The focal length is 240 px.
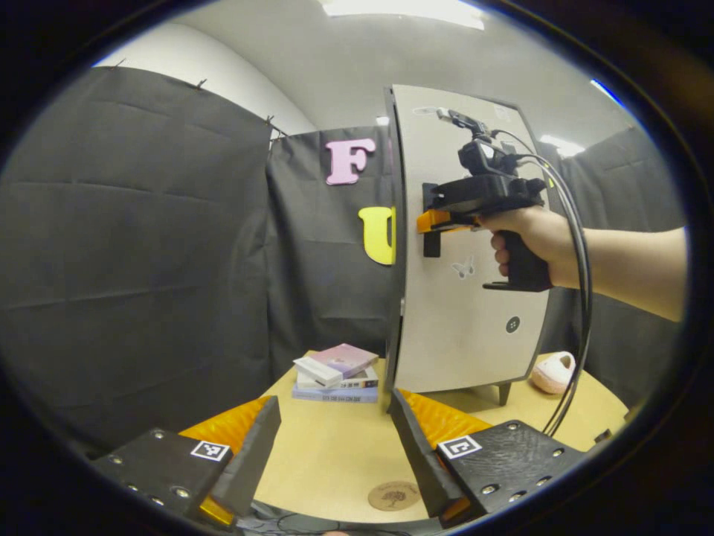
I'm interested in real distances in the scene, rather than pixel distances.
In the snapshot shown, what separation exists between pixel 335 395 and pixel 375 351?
488 mm

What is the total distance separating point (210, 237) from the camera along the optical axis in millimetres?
804

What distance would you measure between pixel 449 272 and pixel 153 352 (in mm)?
904

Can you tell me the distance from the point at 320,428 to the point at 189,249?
789mm

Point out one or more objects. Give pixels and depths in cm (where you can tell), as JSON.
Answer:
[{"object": "handle", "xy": [431, 246], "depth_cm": 44.1}, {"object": "pink plush toy", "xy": [552, 372]}, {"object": "tall grey cabinet", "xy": [468, 313], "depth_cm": 45.5}, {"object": "wooden table", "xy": [327, 455]}, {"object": "round brown coaster", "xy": [394, 495]}, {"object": "cable", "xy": [585, 308]}]

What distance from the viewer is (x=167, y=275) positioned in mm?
617

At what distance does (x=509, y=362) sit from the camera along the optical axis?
44.7cm

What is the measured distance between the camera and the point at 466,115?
42.9cm

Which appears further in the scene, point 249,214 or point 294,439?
point 249,214

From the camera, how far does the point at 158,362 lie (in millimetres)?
528

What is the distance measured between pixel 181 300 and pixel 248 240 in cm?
45.5

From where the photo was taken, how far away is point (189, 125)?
0.608m

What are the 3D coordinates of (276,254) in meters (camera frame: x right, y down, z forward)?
(-0.387, -0.072, 1.095)

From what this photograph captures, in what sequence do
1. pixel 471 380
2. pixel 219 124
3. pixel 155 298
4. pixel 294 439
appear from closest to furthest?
1. pixel 294 439
2. pixel 471 380
3. pixel 155 298
4. pixel 219 124

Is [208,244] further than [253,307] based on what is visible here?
No

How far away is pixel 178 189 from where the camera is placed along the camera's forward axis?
2.073ft

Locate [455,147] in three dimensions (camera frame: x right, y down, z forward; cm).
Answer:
(23.0, -30.1, 43.7)

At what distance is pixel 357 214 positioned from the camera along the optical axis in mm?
1100
